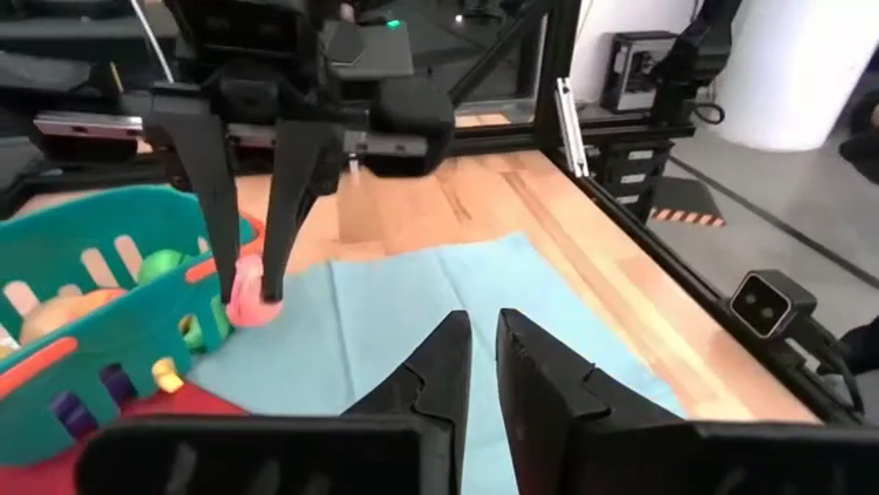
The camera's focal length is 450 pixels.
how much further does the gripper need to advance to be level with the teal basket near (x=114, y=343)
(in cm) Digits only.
13.6

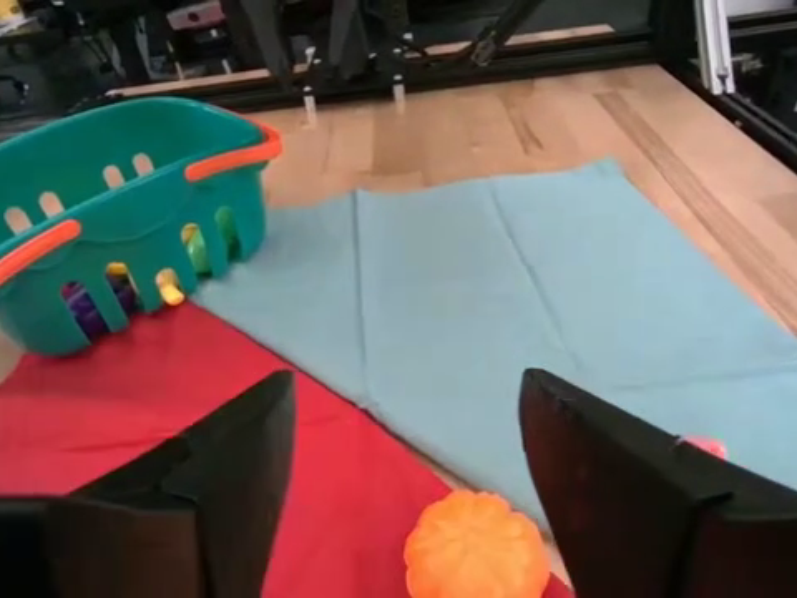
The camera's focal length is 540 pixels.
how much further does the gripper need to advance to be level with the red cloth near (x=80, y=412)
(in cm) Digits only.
15.2

